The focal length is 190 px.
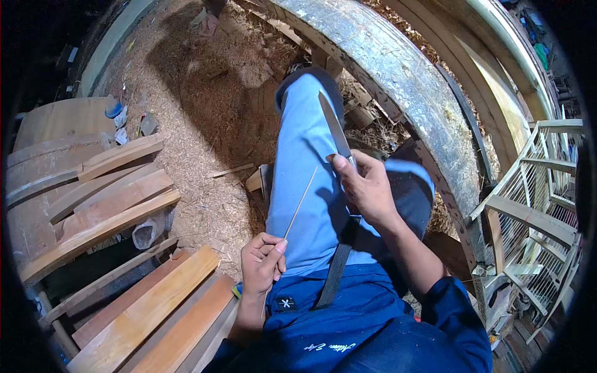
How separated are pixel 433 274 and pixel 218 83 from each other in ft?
3.791

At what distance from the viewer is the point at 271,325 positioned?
30.6 centimetres

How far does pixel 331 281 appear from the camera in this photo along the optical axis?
30.4 cm

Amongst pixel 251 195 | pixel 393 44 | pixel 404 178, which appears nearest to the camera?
pixel 393 44

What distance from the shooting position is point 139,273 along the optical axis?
0.861 m

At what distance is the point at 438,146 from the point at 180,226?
115.1cm

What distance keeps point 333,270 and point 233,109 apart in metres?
0.853

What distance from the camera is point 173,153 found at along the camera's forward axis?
2.926ft

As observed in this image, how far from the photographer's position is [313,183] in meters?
0.315

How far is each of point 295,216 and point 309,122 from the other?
16.0cm

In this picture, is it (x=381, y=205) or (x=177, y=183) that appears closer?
(x=381, y=205)

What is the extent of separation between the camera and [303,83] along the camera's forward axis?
30.8 cm

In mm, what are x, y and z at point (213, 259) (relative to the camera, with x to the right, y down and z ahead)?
(-445, 363, 873)

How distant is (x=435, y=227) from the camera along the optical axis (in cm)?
72.3

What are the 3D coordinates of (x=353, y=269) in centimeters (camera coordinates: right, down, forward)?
(9.6, 14.2, 31.1)

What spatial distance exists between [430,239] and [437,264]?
1.453 feet

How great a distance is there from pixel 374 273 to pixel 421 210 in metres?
0.206

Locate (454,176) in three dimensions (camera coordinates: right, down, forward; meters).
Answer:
(0.261, -0.021, 0.243)

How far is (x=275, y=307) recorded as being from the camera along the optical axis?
346 millimetres

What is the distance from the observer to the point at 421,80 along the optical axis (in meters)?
0.226

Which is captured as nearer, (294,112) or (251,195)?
(294,112)

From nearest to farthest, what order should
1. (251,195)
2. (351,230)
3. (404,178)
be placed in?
(351,230)
(404,178)
(251,195)

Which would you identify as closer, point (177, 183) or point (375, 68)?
point (375, 68)
